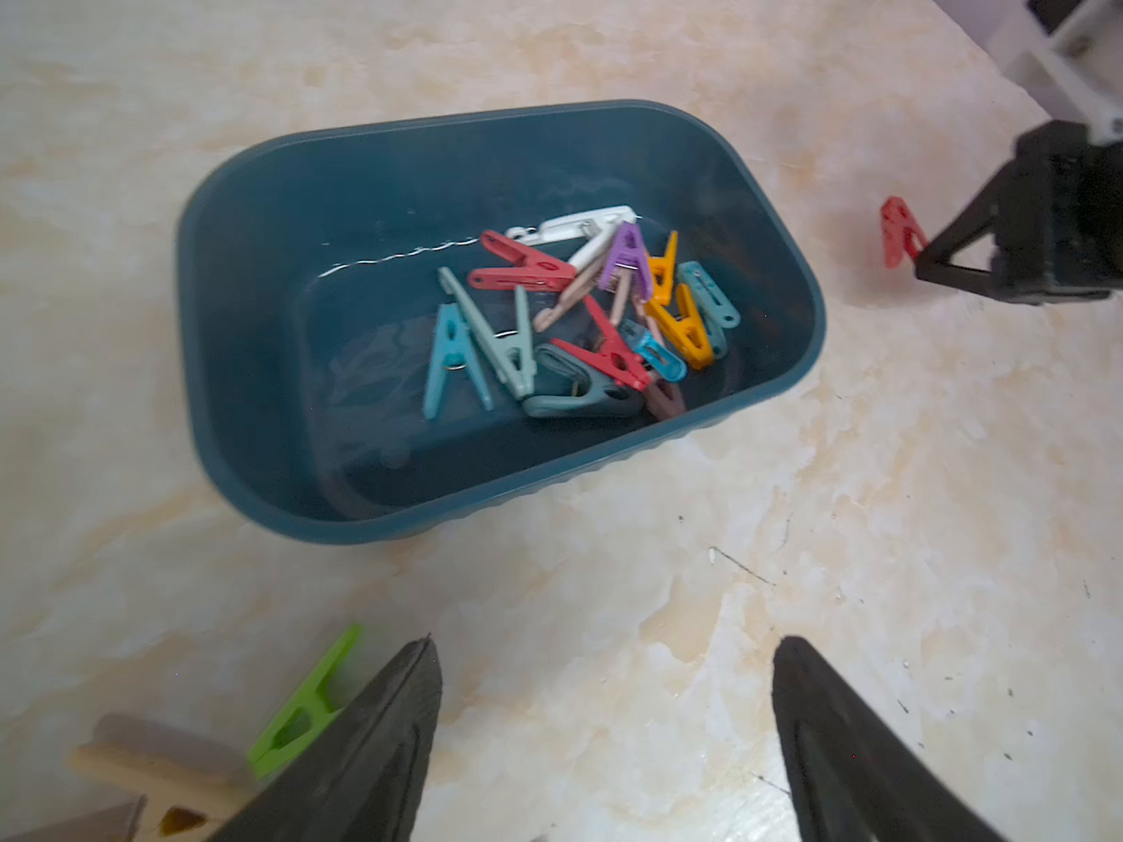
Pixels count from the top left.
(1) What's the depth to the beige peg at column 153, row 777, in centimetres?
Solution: 14.9 cm or so.
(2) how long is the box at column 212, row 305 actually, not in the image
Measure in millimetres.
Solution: I make the box at column 212, row 305 about 247 mm.
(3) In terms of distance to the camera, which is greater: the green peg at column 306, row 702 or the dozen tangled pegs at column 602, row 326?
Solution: That's the dozen tangled pegs.
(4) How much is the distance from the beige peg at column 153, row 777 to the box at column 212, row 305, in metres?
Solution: Roughly 0.146 m.
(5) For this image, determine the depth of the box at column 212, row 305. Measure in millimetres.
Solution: It's 170 mm away.
